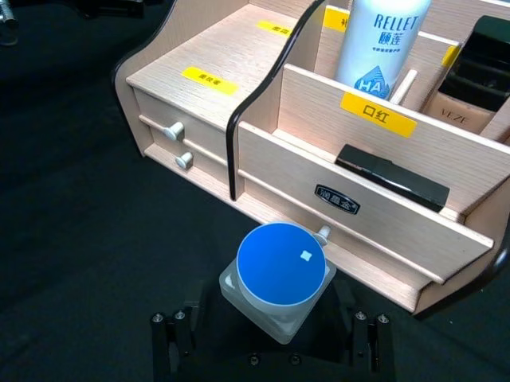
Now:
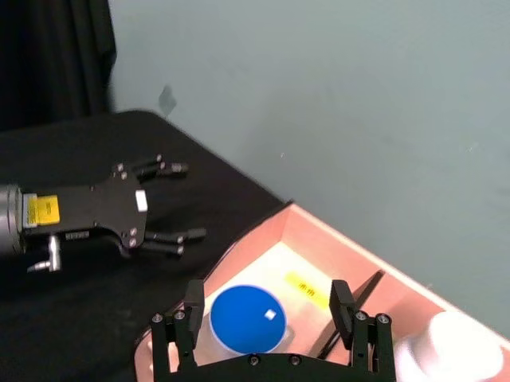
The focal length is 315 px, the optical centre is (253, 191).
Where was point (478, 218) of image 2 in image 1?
out of view
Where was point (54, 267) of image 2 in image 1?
[6, 16]
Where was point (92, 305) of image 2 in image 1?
[80, 107]
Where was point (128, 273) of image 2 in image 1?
[108, 81]
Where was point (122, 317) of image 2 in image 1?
[110, 111]
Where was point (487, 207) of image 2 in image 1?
out of view
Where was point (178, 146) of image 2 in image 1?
out of view
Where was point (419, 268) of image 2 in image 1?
hidden
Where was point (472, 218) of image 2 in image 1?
out of view
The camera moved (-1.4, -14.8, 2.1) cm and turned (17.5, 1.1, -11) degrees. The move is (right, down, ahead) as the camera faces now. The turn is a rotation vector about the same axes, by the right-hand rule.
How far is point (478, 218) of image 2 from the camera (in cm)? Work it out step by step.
Same point in image 1: out of view, so can't triangulate
Depth by eye ≈ 36.5 cm
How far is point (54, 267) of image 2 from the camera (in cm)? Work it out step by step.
Same point in image 1: (6, 16)
Lens distortion: small
Corrected for the turn = (6, 16) rotated by (-17.5, -1.1, 11) degrees = (54, 87)
Disparity in y = 87 - 267 = -180 px
Pixels from centre = 87 - 191 = -104 px
Depth = (focal length × move down - pixels from centre × move ahead) / disparity = (315 × (-14.8) - (-104) × 2.1) / (-180) = (-4662 - (-218.4)) / (-180) = -4443.6 / (-180) = 24.7 cm
